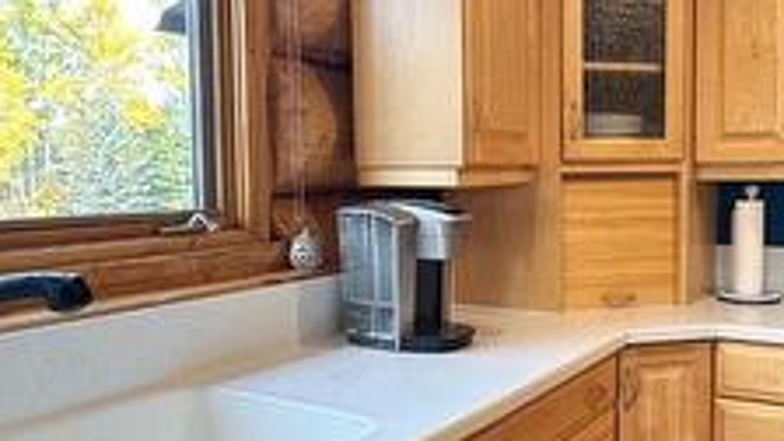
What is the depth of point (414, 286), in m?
1.855
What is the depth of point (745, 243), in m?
2.357
